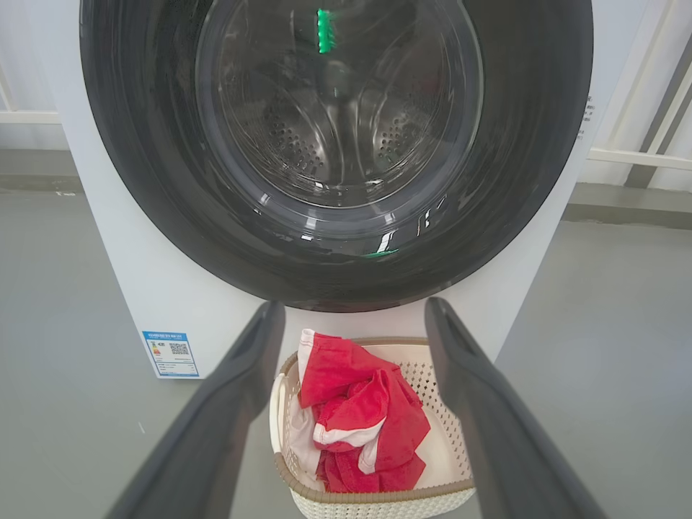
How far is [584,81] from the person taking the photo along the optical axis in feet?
1.031

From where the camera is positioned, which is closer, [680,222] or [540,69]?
[540,69]

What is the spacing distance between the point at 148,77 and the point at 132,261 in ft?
0.783

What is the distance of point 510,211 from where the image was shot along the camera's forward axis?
0.389 meters

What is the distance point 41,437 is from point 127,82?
21.82 inches

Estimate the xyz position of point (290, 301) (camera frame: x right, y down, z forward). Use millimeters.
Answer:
(-71, 56, 458)

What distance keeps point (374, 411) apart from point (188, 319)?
0.985 feet

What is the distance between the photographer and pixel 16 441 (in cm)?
52.2

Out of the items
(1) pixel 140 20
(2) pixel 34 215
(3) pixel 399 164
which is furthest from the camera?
(2) pixel 34 215

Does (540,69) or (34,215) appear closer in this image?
(540,69)

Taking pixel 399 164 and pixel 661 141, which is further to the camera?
pixel 661 141

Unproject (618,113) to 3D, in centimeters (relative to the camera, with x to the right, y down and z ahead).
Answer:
(100.5, -53.9, 122.8)

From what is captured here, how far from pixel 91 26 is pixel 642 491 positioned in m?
0.879

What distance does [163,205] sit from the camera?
1.265 ft

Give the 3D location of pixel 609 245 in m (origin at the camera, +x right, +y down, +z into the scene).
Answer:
(0.874, -0.045, 1.123)

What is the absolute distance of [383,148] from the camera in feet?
1.372

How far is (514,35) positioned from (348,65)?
0.161m

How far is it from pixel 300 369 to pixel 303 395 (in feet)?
0.133

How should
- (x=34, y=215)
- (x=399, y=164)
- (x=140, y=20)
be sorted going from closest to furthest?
(x=140, y=20) < (x=399, y=164) < (x=34, y=215)

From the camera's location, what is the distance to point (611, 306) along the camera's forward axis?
0.862m

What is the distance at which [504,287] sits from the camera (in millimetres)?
501

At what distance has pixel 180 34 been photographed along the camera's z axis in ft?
1.058

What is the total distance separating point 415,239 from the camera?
0.424m
